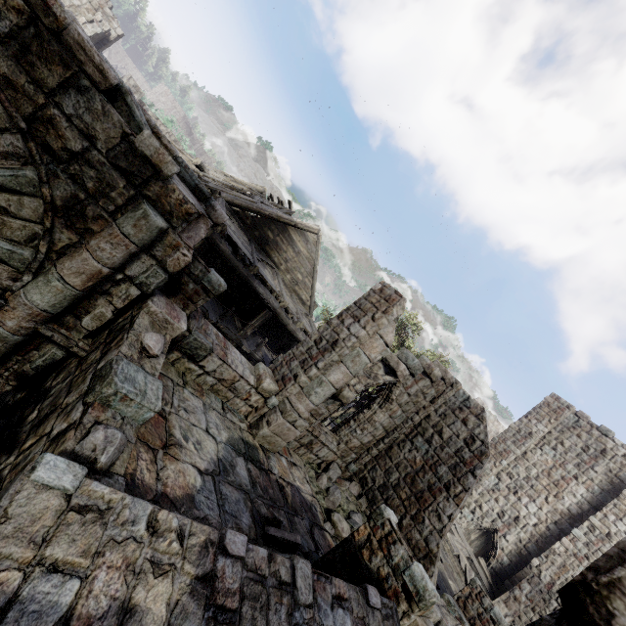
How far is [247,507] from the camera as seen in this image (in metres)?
5.82

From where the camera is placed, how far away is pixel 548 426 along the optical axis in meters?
17.8

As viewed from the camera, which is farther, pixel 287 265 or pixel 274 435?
pixel 287 265

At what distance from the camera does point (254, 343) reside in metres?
15.5

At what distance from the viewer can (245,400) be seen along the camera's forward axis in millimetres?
8281

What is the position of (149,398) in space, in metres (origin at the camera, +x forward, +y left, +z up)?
(4.07, 2.13, -1.11)

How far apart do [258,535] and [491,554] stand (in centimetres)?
1672

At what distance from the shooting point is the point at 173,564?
2.52m

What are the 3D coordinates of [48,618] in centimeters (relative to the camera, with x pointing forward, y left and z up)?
(185, 157, -181)

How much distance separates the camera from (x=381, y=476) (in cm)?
1120

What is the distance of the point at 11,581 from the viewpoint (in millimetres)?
1829

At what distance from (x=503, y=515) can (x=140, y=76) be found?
82499mm

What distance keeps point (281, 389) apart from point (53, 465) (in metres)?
6.34

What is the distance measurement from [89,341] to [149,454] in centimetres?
208

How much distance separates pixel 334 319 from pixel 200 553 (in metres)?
7.04

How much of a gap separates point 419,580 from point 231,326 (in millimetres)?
11396

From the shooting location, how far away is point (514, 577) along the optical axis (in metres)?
14.7

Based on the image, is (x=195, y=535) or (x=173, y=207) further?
(x=173, y=207)

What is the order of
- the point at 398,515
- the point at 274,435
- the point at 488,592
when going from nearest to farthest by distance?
the point at 274,435, the point at 398,515, the point at 488,592

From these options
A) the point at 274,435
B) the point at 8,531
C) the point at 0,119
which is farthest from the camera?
the point at 274,435

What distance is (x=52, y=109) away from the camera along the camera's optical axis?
141 inches

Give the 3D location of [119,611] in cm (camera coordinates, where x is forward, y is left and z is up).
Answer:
(211, 130, -201)

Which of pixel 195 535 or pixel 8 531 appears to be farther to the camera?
pixel 195 535
